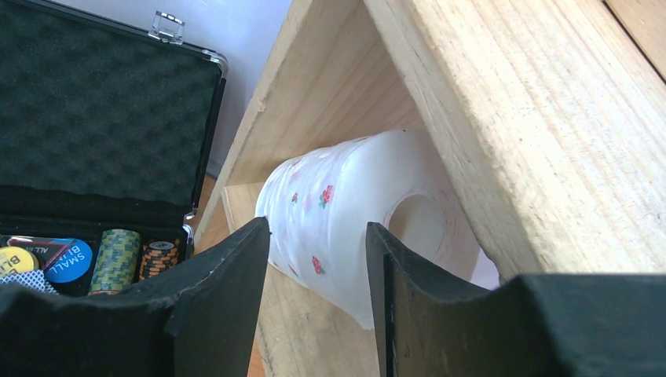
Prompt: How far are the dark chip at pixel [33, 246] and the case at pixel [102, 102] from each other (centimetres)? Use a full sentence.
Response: The estimated distance from the case at pixel [102, 102] to the dark chip at pixel [33, 246] is 17.5 centimetres.

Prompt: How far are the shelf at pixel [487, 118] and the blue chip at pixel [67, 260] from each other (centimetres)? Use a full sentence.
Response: The estimated distance from the blue chip at pixel [67, 260] to the shelf at pixel [487, 118] is 44.2 centimetres.

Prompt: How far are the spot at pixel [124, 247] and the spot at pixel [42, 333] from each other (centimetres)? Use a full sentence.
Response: The estimated distance from the spot at pixel [42, 333] to the spot at pixel [124, 247] is 39.4 centimetres.

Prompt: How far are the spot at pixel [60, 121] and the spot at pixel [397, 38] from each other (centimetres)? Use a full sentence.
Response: The estimated distance from the spot at pixel [397, 38] to the spot at pixel [60, 121] is 36.3 centimetres.

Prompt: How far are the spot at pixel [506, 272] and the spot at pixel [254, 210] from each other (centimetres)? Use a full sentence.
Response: The estimated distance from the spot at pixel [254, 210] to the spot at pixel [506, 272] is 22.0 centimetres.

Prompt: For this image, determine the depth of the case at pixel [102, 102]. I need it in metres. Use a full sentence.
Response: From the lens, the case at pixel [102, 102] is about 0.326 metres away.

